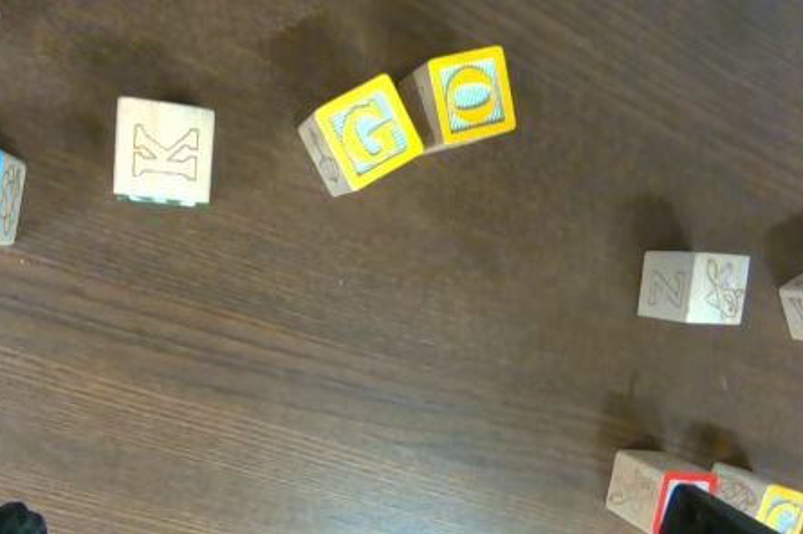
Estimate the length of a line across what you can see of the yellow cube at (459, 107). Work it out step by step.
Physical size: about 3.1 cm
Endpoints: (448, 57), (468, 143)
Apparent size = sqrt((468 - 448)^2 + (143 - 57)^2) = 88 px
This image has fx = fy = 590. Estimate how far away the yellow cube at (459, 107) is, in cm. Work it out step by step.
Distance from the camera = focal length * physical size / apparent size = 590 * 3.1 / 88 = 20.8 cm
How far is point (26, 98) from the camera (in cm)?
20.3
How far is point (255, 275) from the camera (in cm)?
23.0
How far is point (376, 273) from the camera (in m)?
0.242
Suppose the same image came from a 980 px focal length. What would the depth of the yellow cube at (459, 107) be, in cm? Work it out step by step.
Distance from the camera = focal length * physical size / apparent size = 980 * 3.1 / 88 = 34.5 cm
